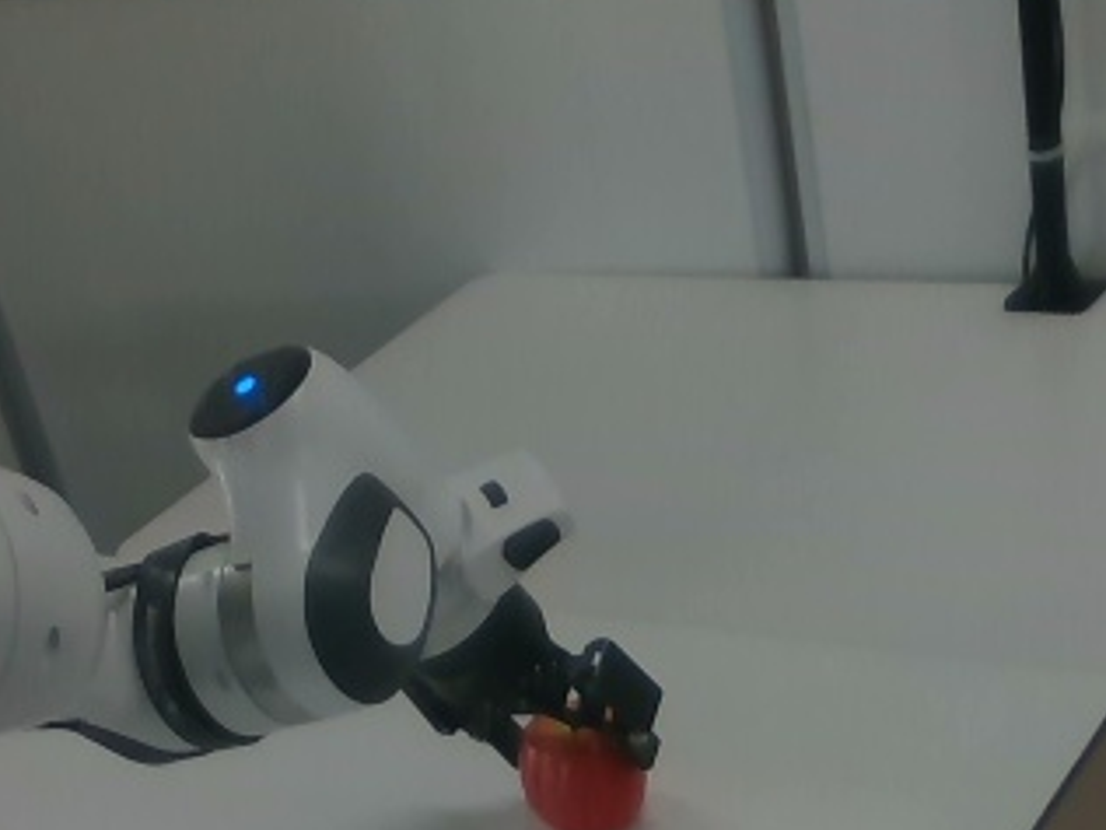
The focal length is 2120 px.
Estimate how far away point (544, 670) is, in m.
1.167
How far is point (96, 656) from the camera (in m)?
0.818
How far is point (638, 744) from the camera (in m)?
1.218
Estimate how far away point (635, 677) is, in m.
1.178
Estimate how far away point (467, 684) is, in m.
1.148
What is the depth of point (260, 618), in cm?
97.8
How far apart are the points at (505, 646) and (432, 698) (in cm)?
11.0
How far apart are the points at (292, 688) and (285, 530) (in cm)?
7.3
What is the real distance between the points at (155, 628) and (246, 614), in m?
0.053
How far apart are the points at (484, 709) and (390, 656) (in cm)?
21.3
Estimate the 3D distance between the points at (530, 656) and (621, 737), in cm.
8.2
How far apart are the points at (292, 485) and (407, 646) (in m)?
0.092
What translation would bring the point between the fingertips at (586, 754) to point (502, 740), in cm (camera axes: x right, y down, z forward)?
-5.0, -0.8, 0.3
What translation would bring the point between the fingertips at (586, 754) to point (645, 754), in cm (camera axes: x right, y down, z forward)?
3.5, 0.0, -3.9
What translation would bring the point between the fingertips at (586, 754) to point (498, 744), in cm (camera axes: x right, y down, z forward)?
-5.2, -0.6, 0.0
